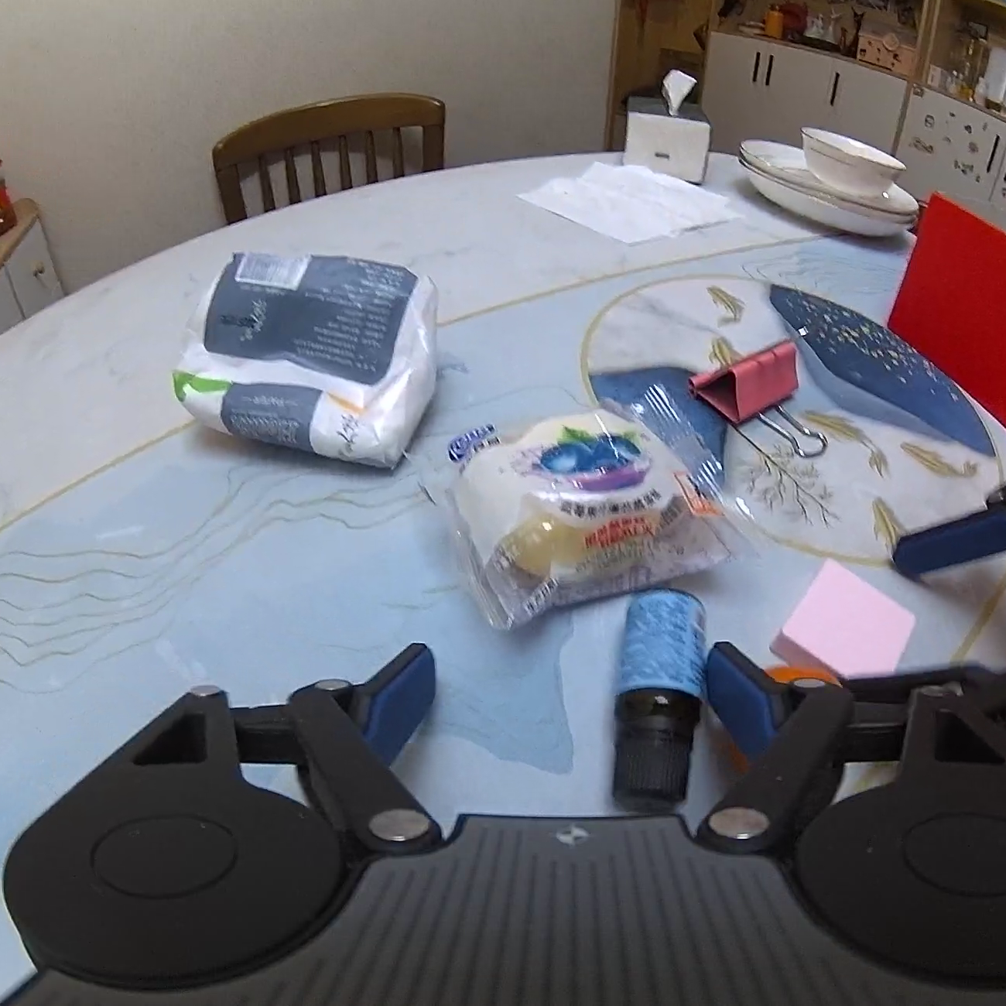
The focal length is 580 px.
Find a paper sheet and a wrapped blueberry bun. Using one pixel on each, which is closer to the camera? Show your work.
Paper sheet: pixel (631, 202), depth ~ 46.0 cm
Wrapped blueberry bun: pixel (585, 504), depth ~ 16.5 cm
Depths: 16.5 < 46.0
Closer to the camera: wrapped blueberry bun
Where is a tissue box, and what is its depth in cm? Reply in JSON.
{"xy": [666, 140], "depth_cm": 49.9}
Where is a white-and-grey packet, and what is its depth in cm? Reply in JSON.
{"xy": [310, 357], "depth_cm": 22.4}
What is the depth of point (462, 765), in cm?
15.3
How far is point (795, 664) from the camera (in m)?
0.172
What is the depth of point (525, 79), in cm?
103.4
